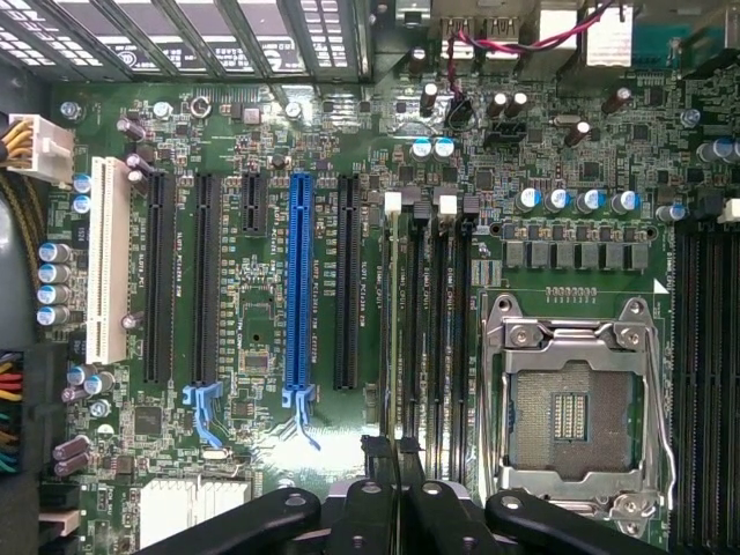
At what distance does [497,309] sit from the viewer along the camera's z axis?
19.4 centimetres

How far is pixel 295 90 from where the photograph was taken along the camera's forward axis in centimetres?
19.9

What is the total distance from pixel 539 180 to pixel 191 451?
0.628 feet

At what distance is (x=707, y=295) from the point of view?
0.191 metres

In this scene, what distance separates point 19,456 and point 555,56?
261 mm

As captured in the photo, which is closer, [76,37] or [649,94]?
[76,37]

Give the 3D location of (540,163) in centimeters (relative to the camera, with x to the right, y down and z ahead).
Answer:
(7.4, -5.1, 19.6)

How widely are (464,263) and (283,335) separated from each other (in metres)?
0.084

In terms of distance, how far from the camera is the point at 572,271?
19.4cm

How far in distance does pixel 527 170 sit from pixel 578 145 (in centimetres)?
2.5

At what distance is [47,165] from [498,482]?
0.750ft

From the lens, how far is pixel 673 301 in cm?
19.3

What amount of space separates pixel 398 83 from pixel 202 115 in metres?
0.087

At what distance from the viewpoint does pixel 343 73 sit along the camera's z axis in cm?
19.0

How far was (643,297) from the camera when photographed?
7.61 inches

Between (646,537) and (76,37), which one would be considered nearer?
(76,37)

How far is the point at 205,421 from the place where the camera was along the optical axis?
7.50 inches

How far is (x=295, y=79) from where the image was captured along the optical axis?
196mm

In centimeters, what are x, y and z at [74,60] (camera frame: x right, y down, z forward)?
(-12.1, -9.1, 18.4)

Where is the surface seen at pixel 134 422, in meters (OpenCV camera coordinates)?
(-0.103, 0.061, 0.198)
